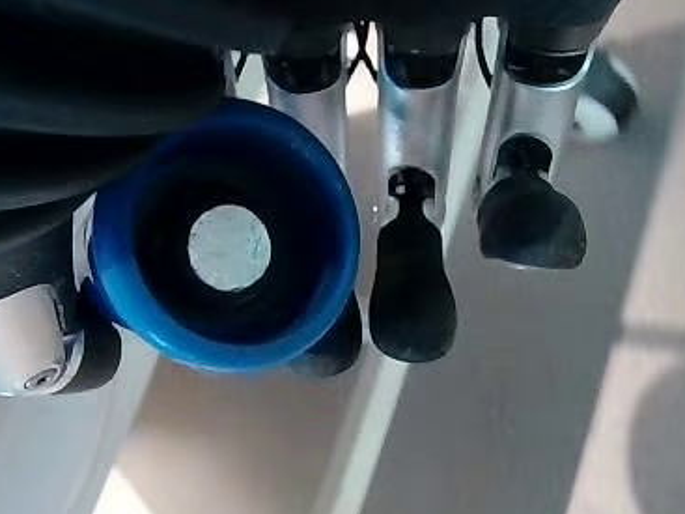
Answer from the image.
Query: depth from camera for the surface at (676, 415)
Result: about 0.46 m
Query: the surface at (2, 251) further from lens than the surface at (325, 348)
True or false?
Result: false
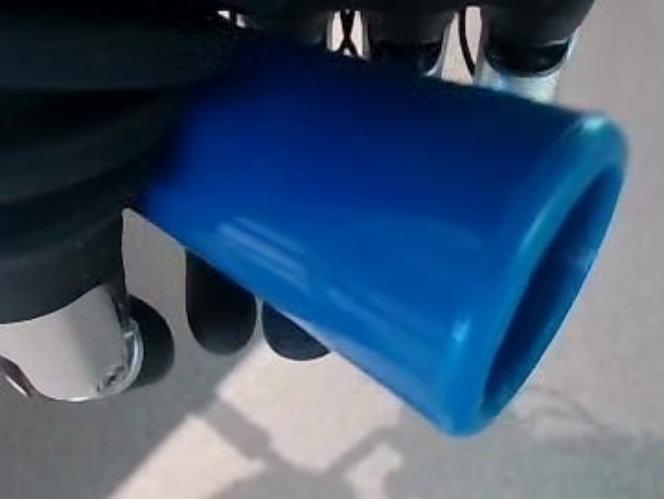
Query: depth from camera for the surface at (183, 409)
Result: about 0.40 m
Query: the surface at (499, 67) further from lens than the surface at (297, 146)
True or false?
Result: true
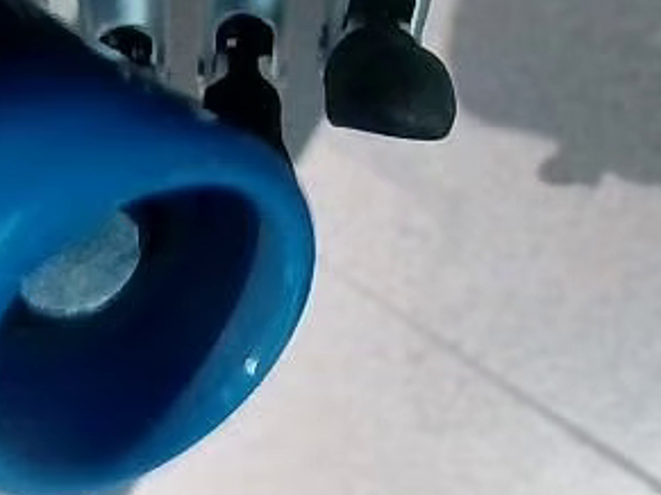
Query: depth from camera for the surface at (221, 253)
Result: about 0.08 m
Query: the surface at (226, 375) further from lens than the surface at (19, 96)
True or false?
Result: true
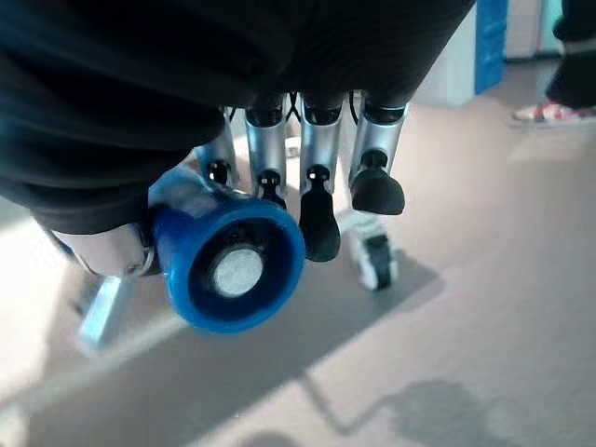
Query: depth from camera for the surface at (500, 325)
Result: about 0.45 m
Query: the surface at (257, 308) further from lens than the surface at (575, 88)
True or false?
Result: false
